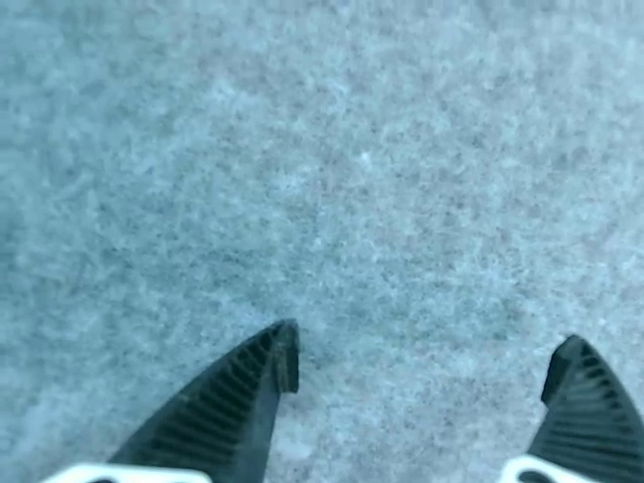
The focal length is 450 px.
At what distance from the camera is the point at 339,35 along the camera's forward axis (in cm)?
11.6

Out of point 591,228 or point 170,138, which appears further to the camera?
point 591,228

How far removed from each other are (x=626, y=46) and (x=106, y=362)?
16.6 centimetres

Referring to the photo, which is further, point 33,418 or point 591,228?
point 591,228

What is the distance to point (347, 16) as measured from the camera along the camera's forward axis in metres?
0.116

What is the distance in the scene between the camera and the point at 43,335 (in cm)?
10.9

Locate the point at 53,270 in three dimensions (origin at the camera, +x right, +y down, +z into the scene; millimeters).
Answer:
(-66, 7, 108)

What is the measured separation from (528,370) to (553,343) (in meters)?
0.011

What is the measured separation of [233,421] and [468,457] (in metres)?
0.075

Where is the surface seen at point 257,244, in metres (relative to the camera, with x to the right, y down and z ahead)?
(-0.020, 0.001, 0.116)

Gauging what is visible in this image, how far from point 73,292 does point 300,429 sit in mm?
66

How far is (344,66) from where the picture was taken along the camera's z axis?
0.116 meters

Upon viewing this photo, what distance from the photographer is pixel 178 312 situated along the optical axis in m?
0.114

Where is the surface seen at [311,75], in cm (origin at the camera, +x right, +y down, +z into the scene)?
(-0.6, -4.2, 11.5)

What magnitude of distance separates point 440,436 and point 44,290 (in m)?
0.109

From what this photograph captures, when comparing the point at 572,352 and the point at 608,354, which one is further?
the point at 608,354

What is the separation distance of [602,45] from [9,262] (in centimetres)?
16.6

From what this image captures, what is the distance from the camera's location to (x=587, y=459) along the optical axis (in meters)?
0.077

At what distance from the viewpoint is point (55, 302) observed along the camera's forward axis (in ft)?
0.356

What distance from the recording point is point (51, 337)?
0.109 metres

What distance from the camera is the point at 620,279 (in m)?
0.134
